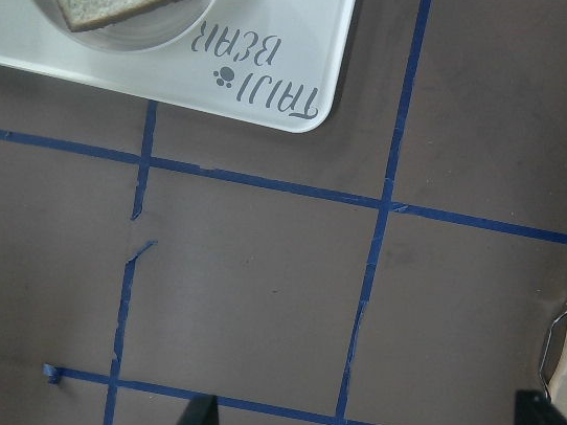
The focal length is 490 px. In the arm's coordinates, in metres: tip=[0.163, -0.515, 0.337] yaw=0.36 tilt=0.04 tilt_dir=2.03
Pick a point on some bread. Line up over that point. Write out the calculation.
Bread: pixel (91, 2)
Going straight down, the gripper lands at: (341, 260)
Error right in the picture ≈ -0.216 m
Error up in the picture ≈ 0.241 m
Picture right, in the arm's axes = (cos(yaw), sin(yaw)) = (cos(0.36), sin(0.36)) = (0.936, 0.352)
Picture up, in the arm's axes = (-sin(yaw), cos(yaw)) = (-0.352, 0.936)
Move = error right * picture right + error up * picture up = -0.216 * (0.936, 0.352) + 0.241 * (-0.352, 0.936) = (-0.287, 0.150) m
New position = tip + move = (0.163, -0.515) + (-0.287, 0.150) = (-0.124, -0.365) m
Length of the move = sqrt((-0.287)^2 + 0.150^2) = 0.324 m
Lined up before moving (within 0.02 m)? 0.324 >= 0.02, so no
